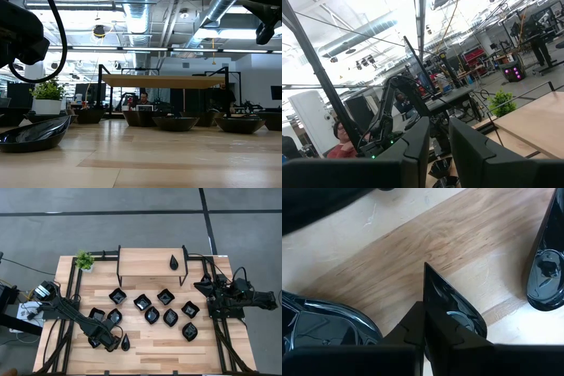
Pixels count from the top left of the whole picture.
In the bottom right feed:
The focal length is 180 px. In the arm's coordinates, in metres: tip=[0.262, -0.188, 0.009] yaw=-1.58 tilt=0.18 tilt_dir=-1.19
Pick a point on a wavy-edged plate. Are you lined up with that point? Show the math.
Wavy-edged plate: at (282, 327)
Spot straight below the gripper: (417, 298)
Gap right in the image ≈ -0.084 m
Gap up in the image ≈ -0.006 m
Image right, in the arm's axes = (cos(yaw), sin(yaw)) = (cos(-1.58), sin(-1.58)) = (-0.009, -1.000)
Image up, in the arm's axes = (-sin(yaw), cos(yaw)) = (1.000, -0.009)
Move = gap right × image right + gap up × image up = -0.084 × (-0.009, -1.000) + (-0.006) × (1.000, -0.009) = (-0.005, 0.084) m
New position = tip + move = (0.262, -0.188) + (-0.005, 0.084) = (0.257, -0.104) m
Length of the move = √((-0.005)² + 0.084²) = 0.084 m
Lined up (within 0.02 m)? 0.084 ≥ 0.02, so no
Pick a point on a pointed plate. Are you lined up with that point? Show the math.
Pointed plate: at (454, 310)
Spot straight below the gripper: (417, 298)
Gap right in the image ≈ 0.023 m
Gap up in the image ≈ -0.005 m
Image right, in the arm's axes = (cos(yaw), sin(yaw)) = (cos(-1.58), sin(-1.58)) = (-0.009, -1.000)
Image up, in the arm's axes = (-sin(yaw), cos(yaw)) = (1.000, -0.009)
Move = gap right × image right + gap up × image up = 0.023 × (-0.009, -1.000) + (-0.005) × (1.000, -0.009) = (-0.005, -0.023) m
New position = tip + move = (0.262, -0.188) + (-0.005, -0.023) = (0.257, -0.211) m
Length of the move = √((-0.005)² + (-0.023)²) = 0.024 m
Lined up (within 0.02 m)? 0.024 ≥ 0.02, so no
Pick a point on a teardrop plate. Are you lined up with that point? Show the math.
Teardrop plate: at (554, 262)
Spot straight below the gripper: (417, 298)
Gap right in the image ≈ 0.095 m
Gap up in the image ≈ 0.027 m
Image right, in the arm's axes = (cos(yaw), sin(yaw)) = (cos(-1.58), sin(-1.58)) = (-0.009, -1.000)
Image up, in the arm's axes = (-sin(yaw), cos(yaw)) = (1.000, -0.009)
Move = gap right × image right + gap up × image up = 0.095 × (-0.009, -1.000) + 0.027 × (1.000, -0.009) = (0.026, -0.095) m
New position = tip + move = (0.262, -0.188) + (0.026, -0.095) = (0.288, -0.283) m
Length of the move = √(0.026² + (-0.095)²) = 0.098 m
Lined up (within 0.02 m)? 0.098 ≥ 0.02, so no
